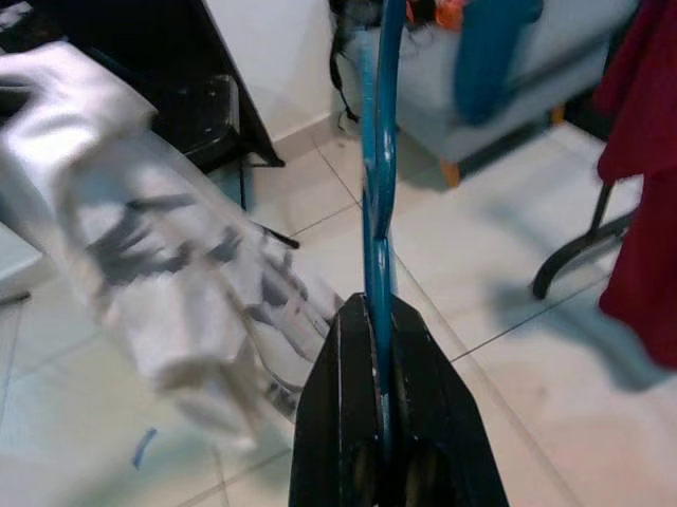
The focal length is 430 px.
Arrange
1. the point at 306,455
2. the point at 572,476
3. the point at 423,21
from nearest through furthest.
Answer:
1. the point at 306,455
2. the point at 572,476
3. the point at 423,21

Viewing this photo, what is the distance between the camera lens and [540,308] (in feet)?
2.989

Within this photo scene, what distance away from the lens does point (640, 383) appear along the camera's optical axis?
0.797m

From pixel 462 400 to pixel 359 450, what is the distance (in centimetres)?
2.0

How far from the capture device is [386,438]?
0.234ft

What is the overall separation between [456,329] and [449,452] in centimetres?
92.2

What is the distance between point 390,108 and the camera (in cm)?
9.4

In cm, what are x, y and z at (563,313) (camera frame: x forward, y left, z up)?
(89.4, -47.1, -14.1)

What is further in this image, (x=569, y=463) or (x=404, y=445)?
(x=569, y=463)

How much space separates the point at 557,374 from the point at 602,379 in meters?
0.077

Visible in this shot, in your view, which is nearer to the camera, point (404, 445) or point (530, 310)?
point (404, 445)

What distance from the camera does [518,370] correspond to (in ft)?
2.796

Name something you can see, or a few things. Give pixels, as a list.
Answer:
- hanger (380, 158)

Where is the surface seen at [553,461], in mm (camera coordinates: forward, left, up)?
(758, -384, -383)

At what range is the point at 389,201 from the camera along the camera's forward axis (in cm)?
9.2

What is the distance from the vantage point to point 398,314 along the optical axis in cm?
8.8

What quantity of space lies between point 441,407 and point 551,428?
86.7cm

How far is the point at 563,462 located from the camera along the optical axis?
75.5 centimetres
